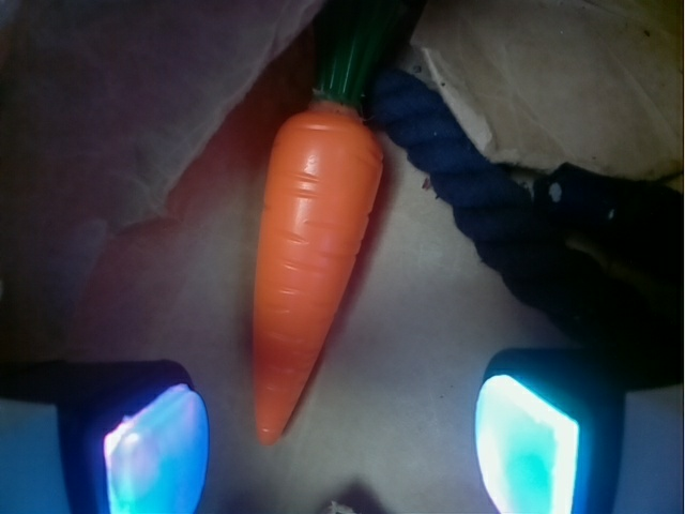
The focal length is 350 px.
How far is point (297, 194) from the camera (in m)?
0.088
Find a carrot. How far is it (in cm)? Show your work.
Position in the image: (326, 157)
Opposite edges: (263, 209), (365, 228)
Apparent span = sqrt((365 - 263)^2 + (228 - 209)^2) = 104 px
Physical span ≈ 2.7 cm
Depth = focal length * physical span / apparent span = 350 * 2.7 / 104 = 9.1 cm
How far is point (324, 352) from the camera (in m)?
0.109
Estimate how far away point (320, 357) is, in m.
0.109
